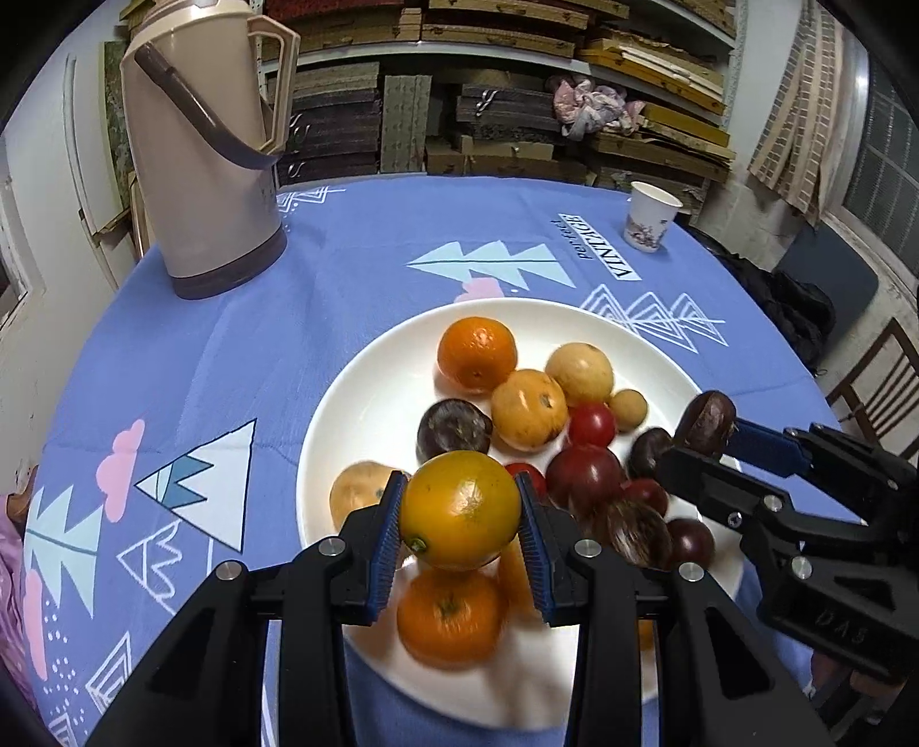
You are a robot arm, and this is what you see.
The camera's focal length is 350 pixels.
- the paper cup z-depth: 36.0 centimeters
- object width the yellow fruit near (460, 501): 3.4 centimeters
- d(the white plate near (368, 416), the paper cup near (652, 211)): 41.8 centimeters
